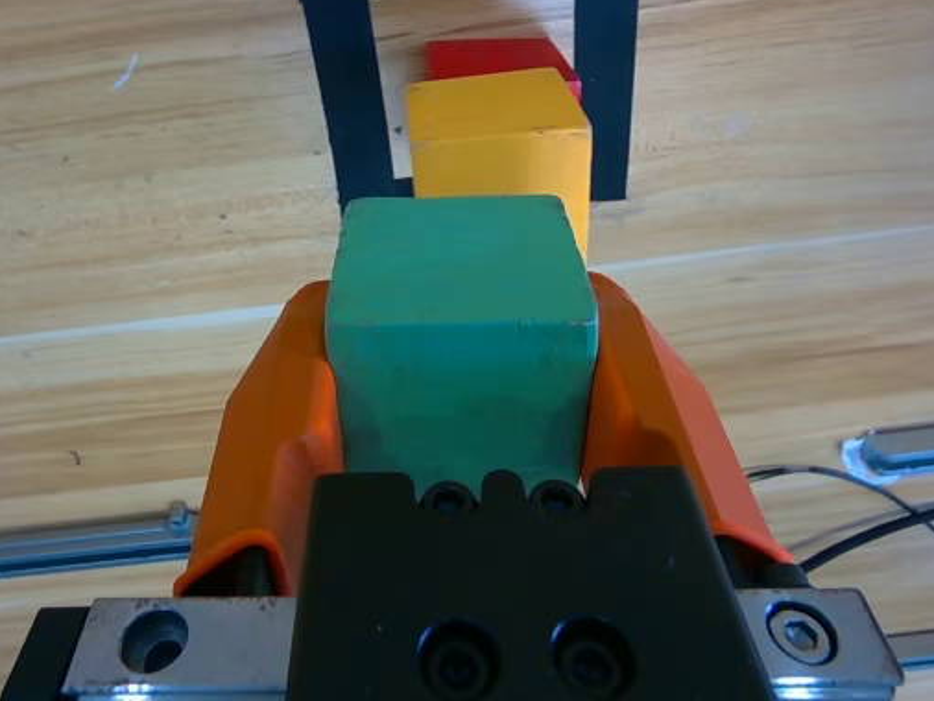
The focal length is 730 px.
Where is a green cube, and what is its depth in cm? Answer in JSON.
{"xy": [460, 325], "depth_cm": 10.8}
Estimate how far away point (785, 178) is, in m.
0.259
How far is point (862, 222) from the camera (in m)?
0.271
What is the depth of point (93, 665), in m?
0.071
